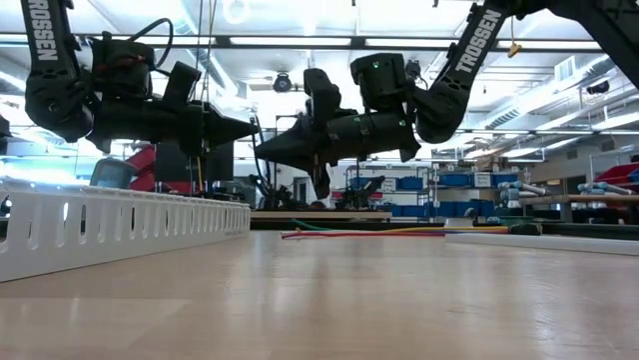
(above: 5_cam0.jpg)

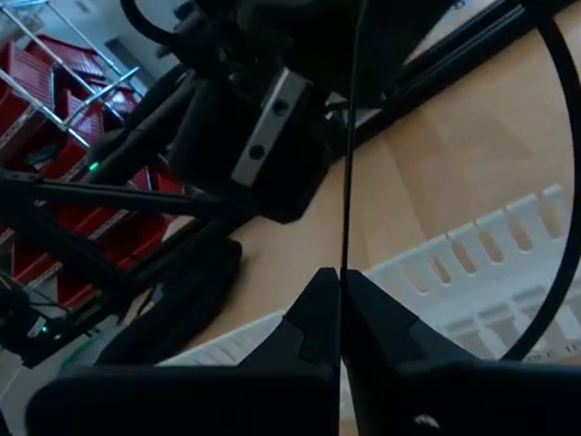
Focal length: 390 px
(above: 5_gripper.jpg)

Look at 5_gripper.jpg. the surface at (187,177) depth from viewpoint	163 mm.
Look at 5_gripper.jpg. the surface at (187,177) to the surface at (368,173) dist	240 mm.
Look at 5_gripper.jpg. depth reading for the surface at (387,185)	338 mm.
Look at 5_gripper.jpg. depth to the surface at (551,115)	263 mm.
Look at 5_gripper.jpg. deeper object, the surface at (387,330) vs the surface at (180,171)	The surface at (180,171).
